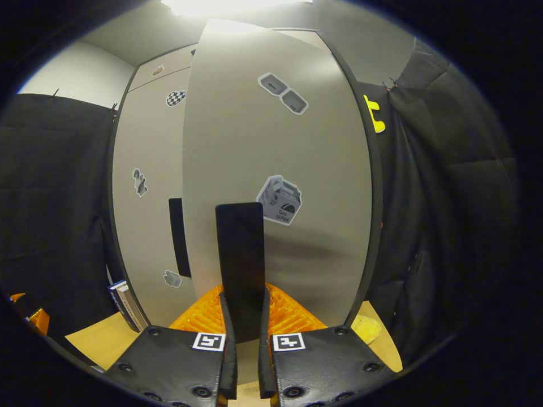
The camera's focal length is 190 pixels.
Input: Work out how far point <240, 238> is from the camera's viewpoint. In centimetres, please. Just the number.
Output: 12.1
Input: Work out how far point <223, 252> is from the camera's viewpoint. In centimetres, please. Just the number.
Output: 11.9
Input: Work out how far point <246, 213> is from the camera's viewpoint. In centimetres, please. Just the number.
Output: 12.2
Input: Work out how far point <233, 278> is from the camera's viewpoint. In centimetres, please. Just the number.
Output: 11.9
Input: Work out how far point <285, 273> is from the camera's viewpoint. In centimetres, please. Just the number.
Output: 14.5
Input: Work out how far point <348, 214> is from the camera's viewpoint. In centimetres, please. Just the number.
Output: 15.3
